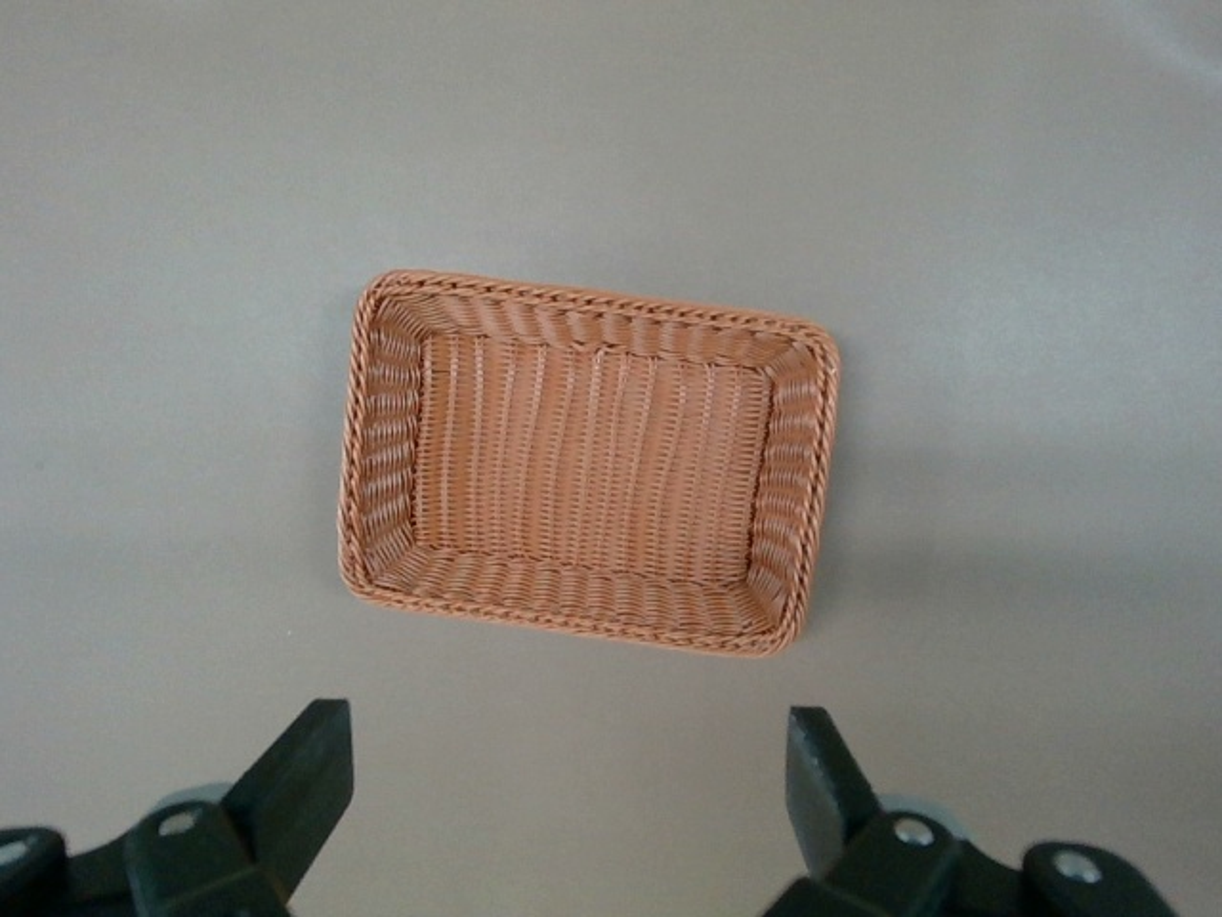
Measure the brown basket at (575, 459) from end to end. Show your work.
True span: about 34.3 cm
Opposite edges: (346, 431), (823, 494)
Span in the image = sqrt((823 - 346)^2 + (494 - 431)^2) = 481 px
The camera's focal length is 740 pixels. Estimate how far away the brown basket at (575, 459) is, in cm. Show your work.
Depth = focal length * true span / span in the image = 740 * 34.3 / 481 = 52.8 cm
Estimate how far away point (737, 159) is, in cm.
55.6
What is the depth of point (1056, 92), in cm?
54.2
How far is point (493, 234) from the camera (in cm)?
56.9
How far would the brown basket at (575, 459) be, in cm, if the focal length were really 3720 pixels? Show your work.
Depth = focal length * true span / span in the image = 3720 * 34.3 / 481 = 265.3 cm
